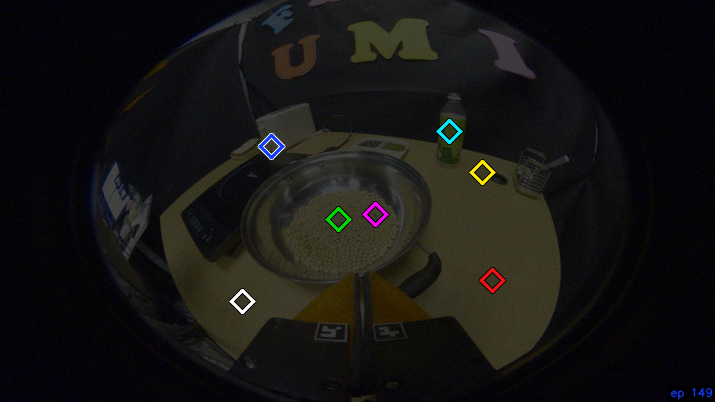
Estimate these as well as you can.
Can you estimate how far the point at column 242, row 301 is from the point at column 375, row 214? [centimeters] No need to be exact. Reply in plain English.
It comes to 29 cm.
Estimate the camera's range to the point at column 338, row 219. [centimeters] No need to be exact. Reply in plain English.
That's 30 cm.
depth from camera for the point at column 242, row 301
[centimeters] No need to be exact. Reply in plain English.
20 cm or so.
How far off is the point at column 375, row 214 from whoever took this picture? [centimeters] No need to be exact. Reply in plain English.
Around 30 cm.
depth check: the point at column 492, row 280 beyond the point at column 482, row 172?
No
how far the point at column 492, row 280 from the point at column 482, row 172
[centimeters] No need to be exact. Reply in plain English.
About 33 cm, straight-line.
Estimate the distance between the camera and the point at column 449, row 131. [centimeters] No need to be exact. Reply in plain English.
Close to 34 cm.
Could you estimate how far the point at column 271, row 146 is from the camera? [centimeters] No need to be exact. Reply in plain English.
58 cm, roughly.
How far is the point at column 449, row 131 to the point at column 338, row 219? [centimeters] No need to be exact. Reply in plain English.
Looks like 33 cm.
